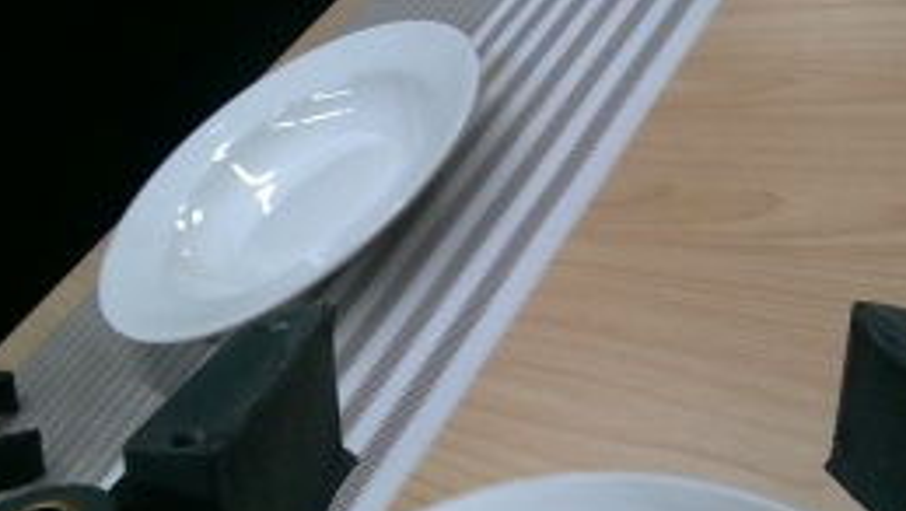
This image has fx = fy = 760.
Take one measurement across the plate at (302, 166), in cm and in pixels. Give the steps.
Actual size ≈ 20.5 cm
Edges: (109, 323), (464, 39)
Size in the image = √((464 - 109)² + (323 - 39)²) = 455 px
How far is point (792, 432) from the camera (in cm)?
20.3
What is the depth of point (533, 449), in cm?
23.7
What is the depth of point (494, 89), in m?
0.390
